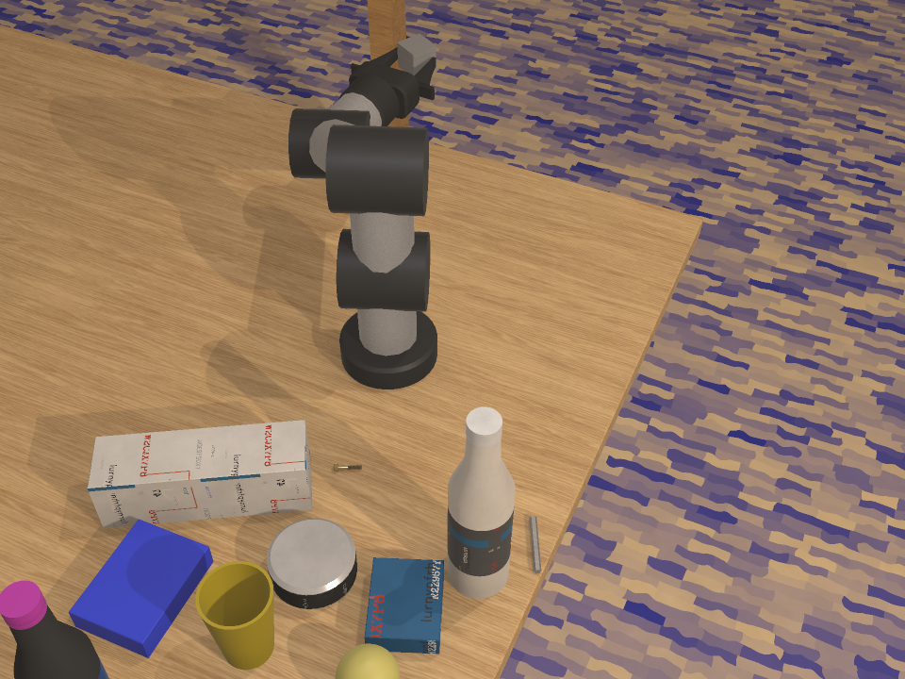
<question>What is the depth separation between the box at pixel (405, 604) and point (121, 384), the farther of the two? (Unit: centimetres) Use a full sentence.</question>
<answer>Depth-wise, point (121, 384) exceeds the box at pixel (405, 604) by 22.3 centimeters.</answer>
<question>Is point (719, 107) less than 500 centimeters out from the lens? Return a boolean.</question>
<answer>True</answer>
<question>Point (406, 323) closer than the cup at pixel (238, 604)? Return a boolean.</question>
<answer>False</answer>
<question>Camera-to-point (479, 205) range? (Unit: centimetres) Use a full sentence.</question>
<answer>In this image, the depth of point (479, 205) is roughly 143.0 centimeters.</answer>
